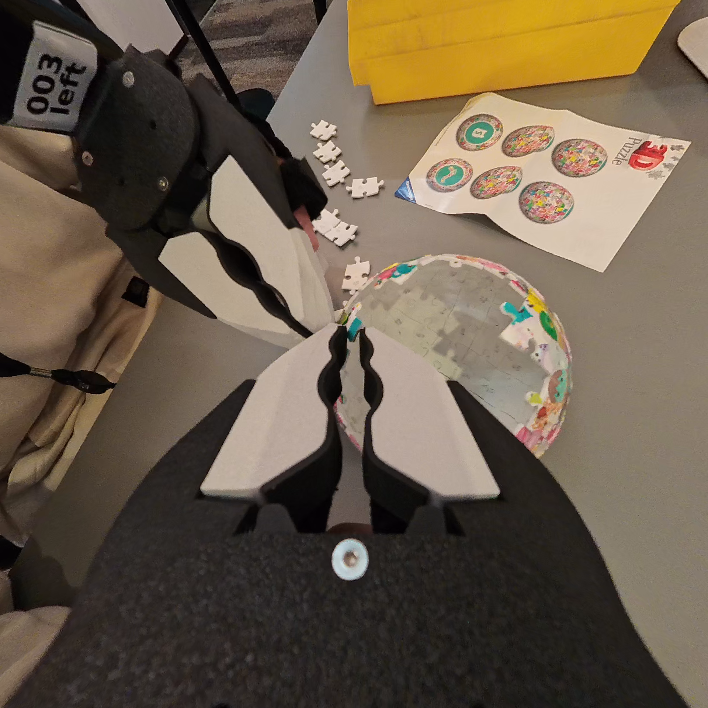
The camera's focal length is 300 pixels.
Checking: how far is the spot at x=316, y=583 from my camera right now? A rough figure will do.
Approximately 5 cm
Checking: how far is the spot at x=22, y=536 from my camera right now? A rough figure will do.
Approximately 35 cm
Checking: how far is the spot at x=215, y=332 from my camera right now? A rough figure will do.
Approximately 31 cm
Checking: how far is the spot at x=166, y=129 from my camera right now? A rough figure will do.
Approximately 13 cm
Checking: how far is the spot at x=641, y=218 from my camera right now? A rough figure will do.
Approximately 24 cm
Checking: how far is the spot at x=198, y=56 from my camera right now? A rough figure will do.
Approximately 206 cm
